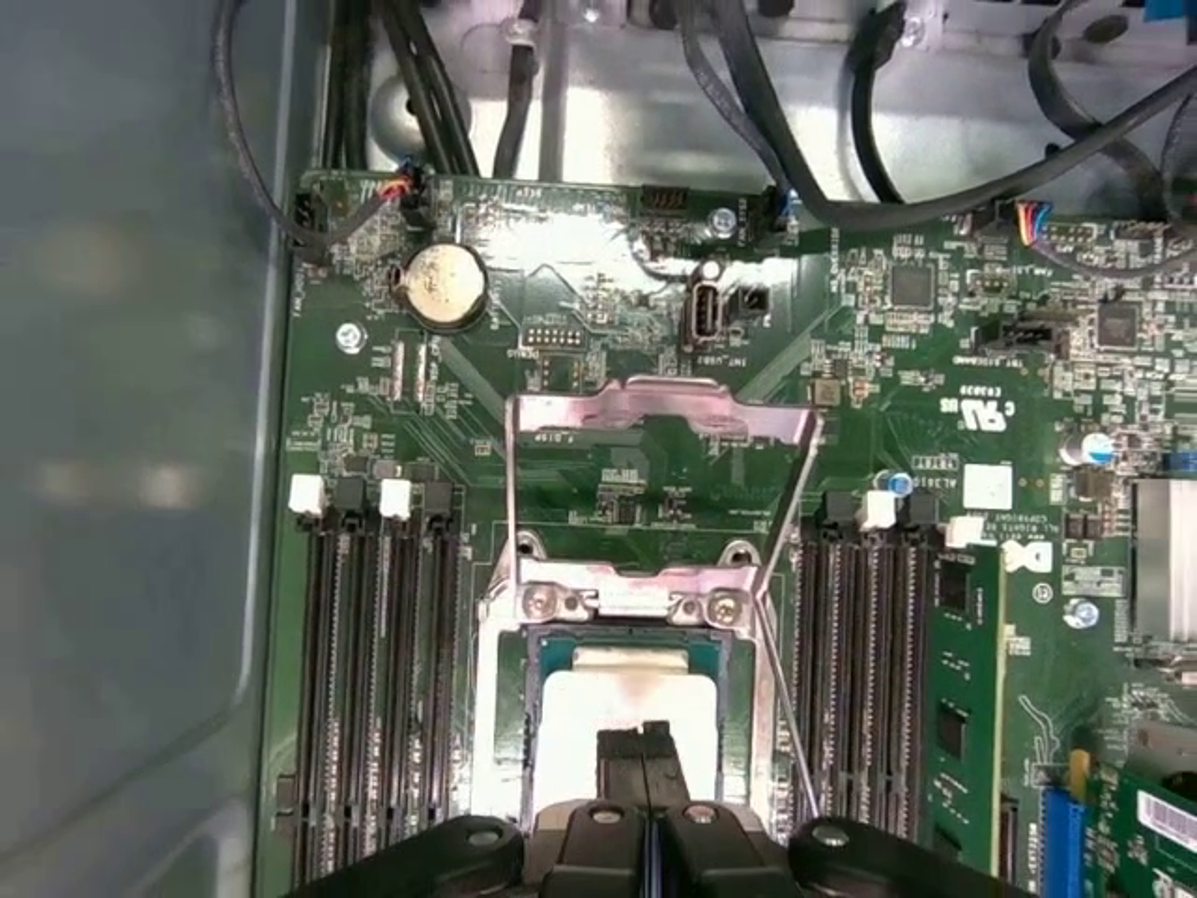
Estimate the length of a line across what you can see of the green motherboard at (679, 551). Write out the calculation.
Physical span ≈ 22.5 cm
Edges: (277, 532), (1134, 573)
Span in the image = √((1134 − 277)² + (573 − 532)²) = 858 px
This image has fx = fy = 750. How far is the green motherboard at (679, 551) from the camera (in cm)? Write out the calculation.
Distance = focal length × physical span ÷ span in the image = 750 × 22.5 ÷ 858 = 19.7 cm
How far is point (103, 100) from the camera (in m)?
0.114
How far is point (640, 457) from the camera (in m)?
0.192
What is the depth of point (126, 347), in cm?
12.4
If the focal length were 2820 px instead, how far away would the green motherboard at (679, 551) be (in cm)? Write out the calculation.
Distance = focal length × physical span ÷ span in the image = 2820 × 22.5 ÷ 858 = 74.0 cm
